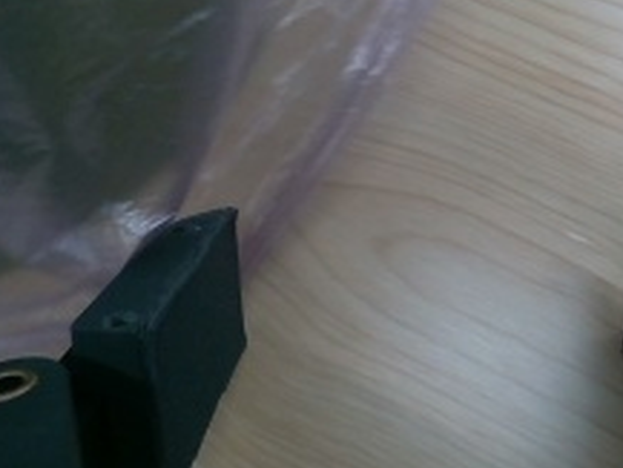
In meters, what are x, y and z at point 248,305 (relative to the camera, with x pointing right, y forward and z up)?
(-0.011, 0.113, -0.013)

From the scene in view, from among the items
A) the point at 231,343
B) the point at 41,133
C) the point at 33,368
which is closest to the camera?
the point at 33,368

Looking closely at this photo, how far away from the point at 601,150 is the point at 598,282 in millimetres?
29

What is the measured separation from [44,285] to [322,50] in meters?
0.075

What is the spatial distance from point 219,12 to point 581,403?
0.115 metres

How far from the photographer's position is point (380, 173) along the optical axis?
12.2 centimetres

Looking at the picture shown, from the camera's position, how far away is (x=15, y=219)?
11.1 cm

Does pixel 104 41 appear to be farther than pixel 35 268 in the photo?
Yes

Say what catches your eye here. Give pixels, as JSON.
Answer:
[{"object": "bag film", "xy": [70, 87]}]

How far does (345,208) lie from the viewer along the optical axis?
0.392 ft

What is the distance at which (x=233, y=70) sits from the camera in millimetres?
140

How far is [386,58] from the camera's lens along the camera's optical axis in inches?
5.38

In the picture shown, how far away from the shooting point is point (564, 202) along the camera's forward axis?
11.4cm

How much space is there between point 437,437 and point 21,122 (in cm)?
9.8

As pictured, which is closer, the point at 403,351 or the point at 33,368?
the point at 33,368

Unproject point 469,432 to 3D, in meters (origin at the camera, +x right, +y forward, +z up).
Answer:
(0.025, 0.097, -0.031)

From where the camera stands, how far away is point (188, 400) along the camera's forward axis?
0.076 meters

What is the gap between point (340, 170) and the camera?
124 mm
